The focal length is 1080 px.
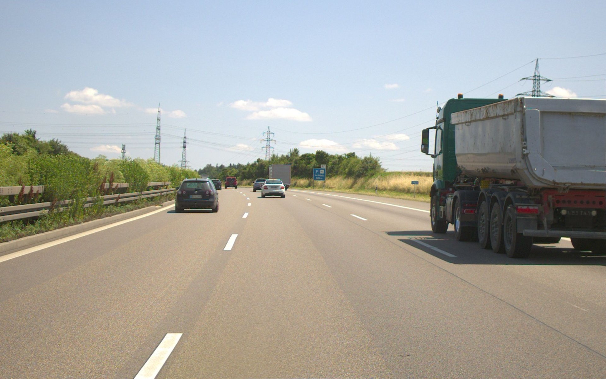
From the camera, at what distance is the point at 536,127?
19.1m

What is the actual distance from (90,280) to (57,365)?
676 centimetres

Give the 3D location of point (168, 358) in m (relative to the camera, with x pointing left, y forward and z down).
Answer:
(1.10, 8.99, 1.43)

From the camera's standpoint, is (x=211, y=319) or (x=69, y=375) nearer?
(x=69, y=375)

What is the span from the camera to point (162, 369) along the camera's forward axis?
850cm

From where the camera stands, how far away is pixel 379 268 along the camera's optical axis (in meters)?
17.7

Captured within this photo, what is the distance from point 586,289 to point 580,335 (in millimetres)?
4653

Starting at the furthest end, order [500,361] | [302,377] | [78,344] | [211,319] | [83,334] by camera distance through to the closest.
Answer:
[211,319], [83,334], [78,344], [500,361], [302,377]

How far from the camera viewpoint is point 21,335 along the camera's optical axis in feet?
33.5

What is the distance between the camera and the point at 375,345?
383 inches

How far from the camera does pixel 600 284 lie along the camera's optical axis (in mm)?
15489

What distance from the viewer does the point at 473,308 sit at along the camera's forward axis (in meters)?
12.5

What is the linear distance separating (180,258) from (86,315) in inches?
301

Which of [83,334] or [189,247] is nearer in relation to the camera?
[83,334]

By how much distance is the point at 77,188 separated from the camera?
29.5 metres

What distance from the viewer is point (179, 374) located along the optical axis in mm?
8290

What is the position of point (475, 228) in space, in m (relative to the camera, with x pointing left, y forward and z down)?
(-4.01, 24.86, 0.97)

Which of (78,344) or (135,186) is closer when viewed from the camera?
(78,344)

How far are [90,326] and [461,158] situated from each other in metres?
18.8

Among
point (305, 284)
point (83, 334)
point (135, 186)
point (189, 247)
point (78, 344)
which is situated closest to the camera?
point (78, 344)

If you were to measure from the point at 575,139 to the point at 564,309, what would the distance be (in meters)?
6.95

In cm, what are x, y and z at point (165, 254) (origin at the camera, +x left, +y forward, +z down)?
(253, 2015, 127)

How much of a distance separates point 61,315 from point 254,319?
6.86ft
